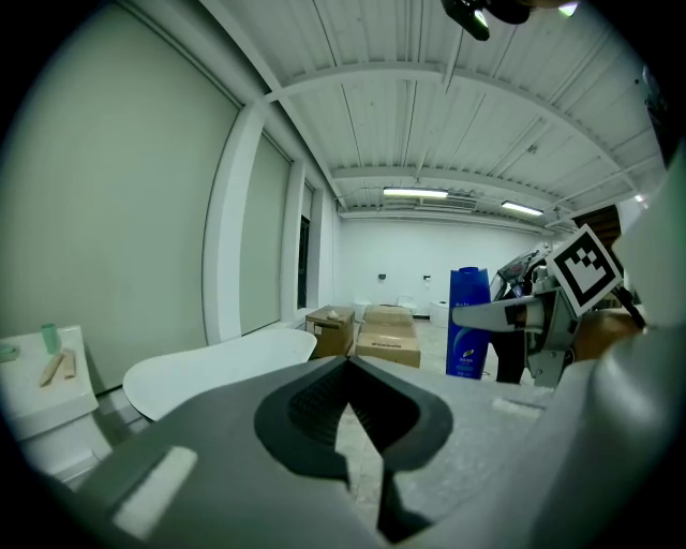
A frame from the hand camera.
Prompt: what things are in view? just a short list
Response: cardboard boxes, blue container, white table, square marker, ceiling lights, window blinds

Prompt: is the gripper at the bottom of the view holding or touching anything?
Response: no, the dark jaws at the bottom look empty.

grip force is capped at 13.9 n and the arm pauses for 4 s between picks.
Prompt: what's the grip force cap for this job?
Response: 13.9 n

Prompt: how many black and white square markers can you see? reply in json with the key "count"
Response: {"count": 1}

Prompt: What's the range from the camera to pixel (x=241, y=307) (m)?
Response: 1.29

Prompt: How far apart are pixel (x=389, y=210) and the spot at (x=467, y=352) in real space, point to point (m)?
Response: 3.65

Prompt: camera to the spot at (x=467, y=352) longer than camera to pixel (x=206, y=317)? Return a boolean.
Response: False

